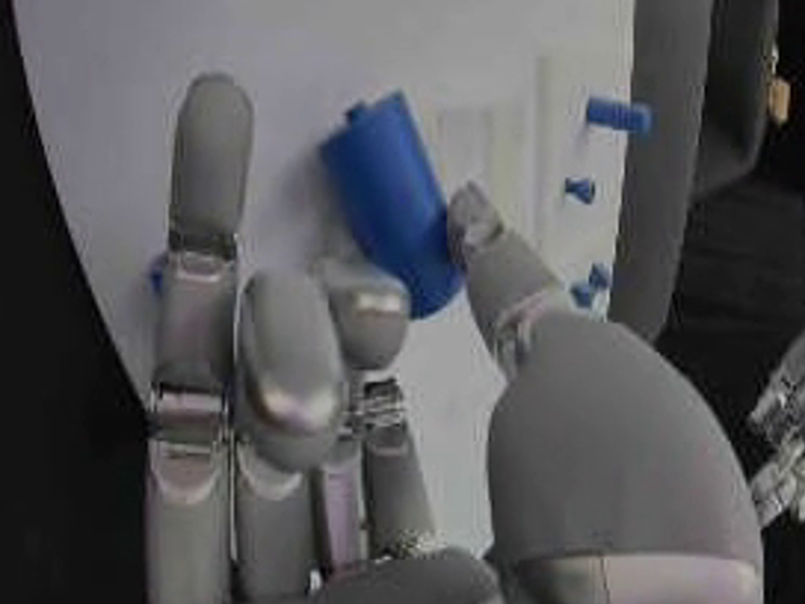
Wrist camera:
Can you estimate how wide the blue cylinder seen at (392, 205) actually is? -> Approximately 3.3 centimetres.
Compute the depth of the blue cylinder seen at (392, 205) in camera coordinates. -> It's roughly 12.3 centimetres from the lens.
